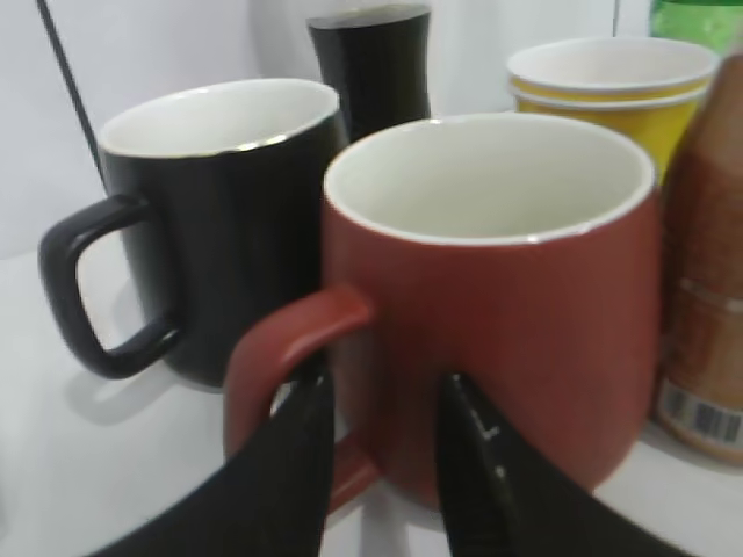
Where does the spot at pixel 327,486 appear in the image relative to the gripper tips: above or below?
Below

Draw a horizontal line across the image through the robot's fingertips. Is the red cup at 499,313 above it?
Yes

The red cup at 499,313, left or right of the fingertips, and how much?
Right by 0.023 metres

